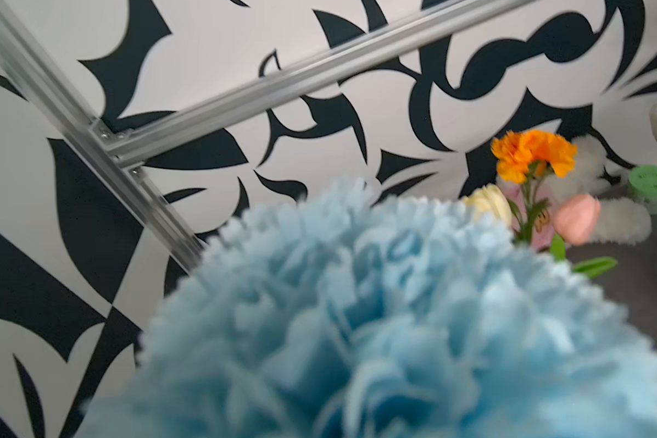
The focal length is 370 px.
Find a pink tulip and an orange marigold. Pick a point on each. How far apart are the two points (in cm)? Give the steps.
Pink tulip: pixel (576, 217), depth ≈ 31.3 cm
Orange marigold: pixel (533, 152), depth ≈ 33.4 cm
Offset in the image plane ≈ 6.0 cm
Depth offset = 33.4 − 31.3 = 2.1 cm
Straight-line distance = √(offset in the image plane² + depth offset²) = √(6.0² + 2.1²) = 6.4 cm
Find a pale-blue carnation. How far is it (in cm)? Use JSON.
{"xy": [381, 372], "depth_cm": 5.3}
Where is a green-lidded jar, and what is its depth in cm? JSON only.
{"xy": [652, 182], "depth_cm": 62.2}
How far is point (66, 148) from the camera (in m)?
0.470
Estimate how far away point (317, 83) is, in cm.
48.2
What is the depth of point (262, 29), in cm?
45.3
